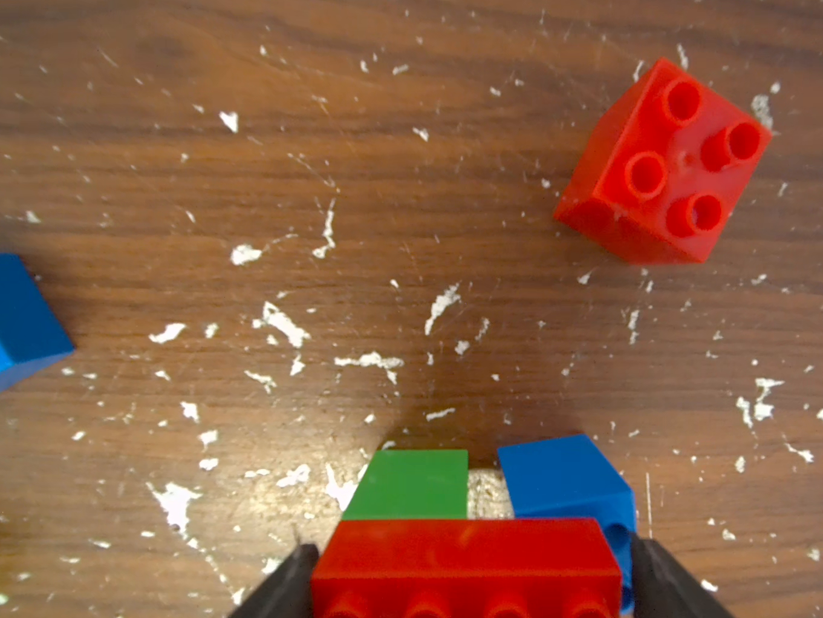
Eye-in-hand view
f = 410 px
Is the top red brick at (x=676, y=146) the wrong answer to 'which is more to the right in this image, the top red brick at (x=676, y=146) or the green leg brick at (x=415, y=483)?'
No
Which of the top red brick at (x=676, y=146) or the green leg brick at (x=415, y=483) survives longer if the picture is cropped downward from its top?
The green leg brick
To find the blue leg brick at (x=563, y=481) in a copy of this photo flipped top-to-bottom, should you look on the left or right?
Right
Measured horizontally, which side edge of the photo is a longer distance from the blue leg brick at (x=563, y=481): left or right?
Left
Which way, rightward or leftward in the camera's view, must the top red brick at (x=676, y=146) be slid to knock into the green leg brick at (x=415, y=483)?
Leftward
